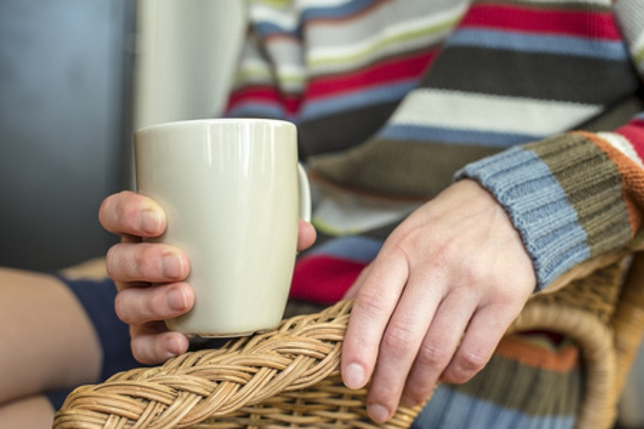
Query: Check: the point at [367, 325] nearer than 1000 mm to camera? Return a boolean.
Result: True
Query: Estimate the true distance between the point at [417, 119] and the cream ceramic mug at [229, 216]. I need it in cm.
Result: About 27.3 cm
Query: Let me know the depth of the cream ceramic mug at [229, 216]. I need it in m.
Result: About 0.487 m
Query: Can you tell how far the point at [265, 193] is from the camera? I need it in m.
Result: About 0.494 m
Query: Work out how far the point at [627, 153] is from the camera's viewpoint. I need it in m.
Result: About 0.569 m
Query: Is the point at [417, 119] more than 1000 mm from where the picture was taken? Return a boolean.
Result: False
